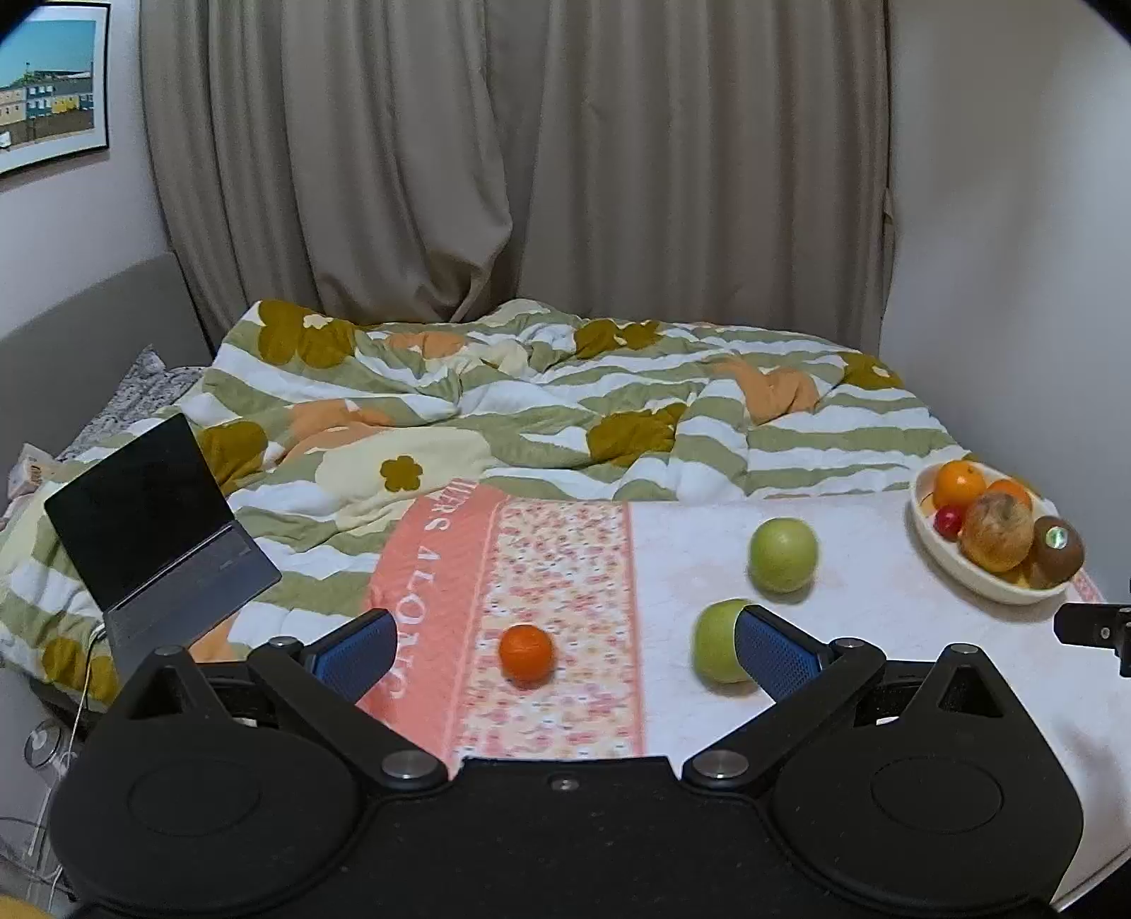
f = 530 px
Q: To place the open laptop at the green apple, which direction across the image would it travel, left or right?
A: right
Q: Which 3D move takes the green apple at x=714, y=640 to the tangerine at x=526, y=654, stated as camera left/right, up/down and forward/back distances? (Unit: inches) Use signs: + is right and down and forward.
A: [-4.4, 0.4, 0.5]
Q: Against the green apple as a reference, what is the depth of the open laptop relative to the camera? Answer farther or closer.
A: farther
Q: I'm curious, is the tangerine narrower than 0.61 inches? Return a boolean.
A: false
